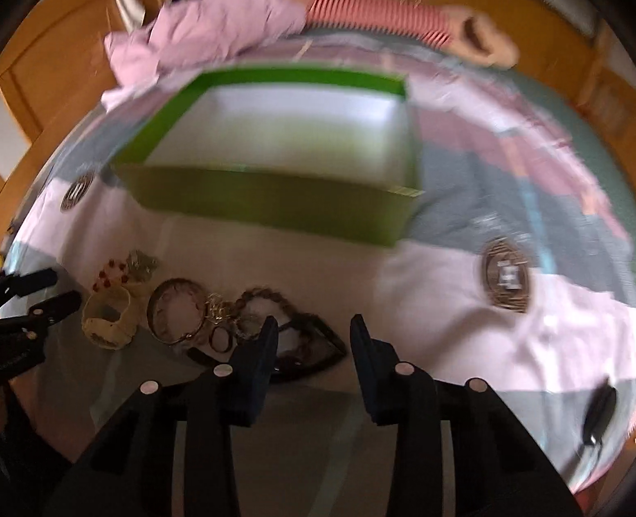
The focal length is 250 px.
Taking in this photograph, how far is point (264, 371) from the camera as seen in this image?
86mm

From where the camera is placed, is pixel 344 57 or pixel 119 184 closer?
pixel 119 184

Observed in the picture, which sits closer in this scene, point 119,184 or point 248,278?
point 248,278

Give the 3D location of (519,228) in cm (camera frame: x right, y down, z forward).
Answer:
(22.5, -3.3, 21.5)

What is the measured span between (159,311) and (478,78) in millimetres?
769

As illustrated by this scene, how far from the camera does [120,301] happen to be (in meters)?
0.185

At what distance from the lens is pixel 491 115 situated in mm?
317

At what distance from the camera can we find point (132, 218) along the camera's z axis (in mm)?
228

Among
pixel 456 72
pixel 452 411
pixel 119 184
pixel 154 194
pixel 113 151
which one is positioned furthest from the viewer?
pixel 456 72

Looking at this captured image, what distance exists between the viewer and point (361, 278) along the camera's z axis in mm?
195

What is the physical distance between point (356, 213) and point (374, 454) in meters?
0.171

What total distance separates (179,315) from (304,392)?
117 mm

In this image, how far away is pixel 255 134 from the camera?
0.282 metres

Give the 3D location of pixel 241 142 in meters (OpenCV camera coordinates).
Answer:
(-0.093, -0.142, 0.275)

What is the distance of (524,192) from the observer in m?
0.242

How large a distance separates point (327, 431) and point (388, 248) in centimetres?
14.8

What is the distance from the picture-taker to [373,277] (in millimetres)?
195
